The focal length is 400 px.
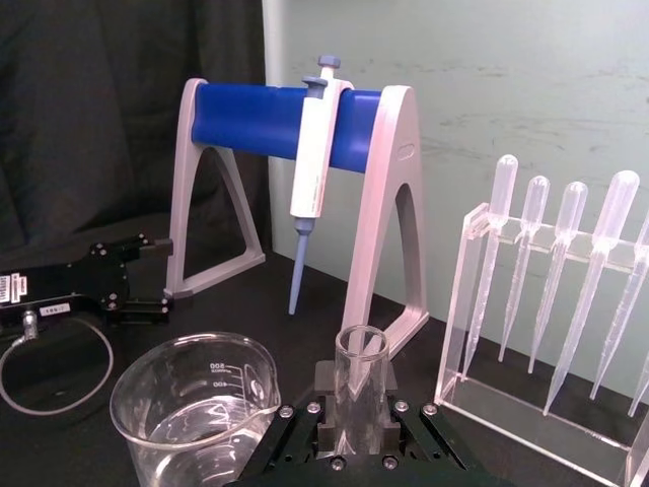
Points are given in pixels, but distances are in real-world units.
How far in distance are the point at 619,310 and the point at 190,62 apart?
78.7cm

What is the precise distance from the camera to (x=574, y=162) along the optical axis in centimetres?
60.5

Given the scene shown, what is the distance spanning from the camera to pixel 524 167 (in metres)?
0.654

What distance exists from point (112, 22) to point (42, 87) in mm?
157

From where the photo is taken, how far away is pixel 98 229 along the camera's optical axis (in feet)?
2.483

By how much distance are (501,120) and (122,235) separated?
0.698 metres

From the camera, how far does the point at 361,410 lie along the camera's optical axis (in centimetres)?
13.4

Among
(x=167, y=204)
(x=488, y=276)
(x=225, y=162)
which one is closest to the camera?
(x=488, y=276)

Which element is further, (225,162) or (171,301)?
(225,162)

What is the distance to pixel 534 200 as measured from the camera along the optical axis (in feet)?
0.910

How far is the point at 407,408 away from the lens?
139 mm

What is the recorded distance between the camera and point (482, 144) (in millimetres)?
684

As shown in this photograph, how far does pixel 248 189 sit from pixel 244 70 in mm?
269

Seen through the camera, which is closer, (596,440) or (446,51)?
(596,440)

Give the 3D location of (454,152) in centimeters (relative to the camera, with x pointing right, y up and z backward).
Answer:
(23.7, 16.6, -72.0)

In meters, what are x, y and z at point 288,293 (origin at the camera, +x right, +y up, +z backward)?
(-0.049, -0.069, -0.562)

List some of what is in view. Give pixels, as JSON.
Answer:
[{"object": "beaker", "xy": [193, 407]}]

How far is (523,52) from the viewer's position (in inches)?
23.60
